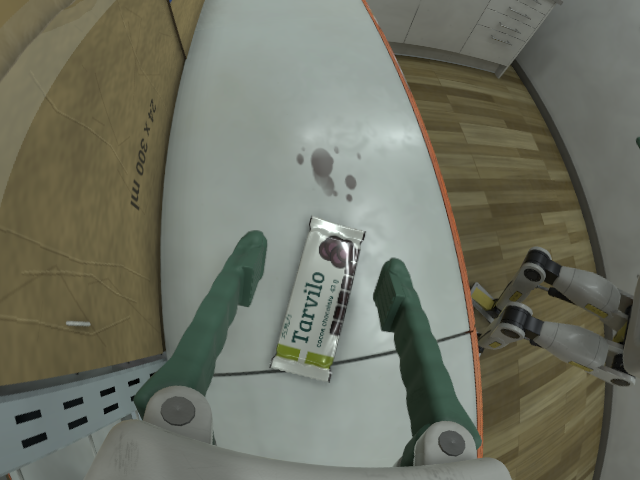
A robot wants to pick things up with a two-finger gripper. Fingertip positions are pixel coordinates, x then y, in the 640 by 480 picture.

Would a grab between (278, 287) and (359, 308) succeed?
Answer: Yes

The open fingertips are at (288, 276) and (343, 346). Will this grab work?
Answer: No

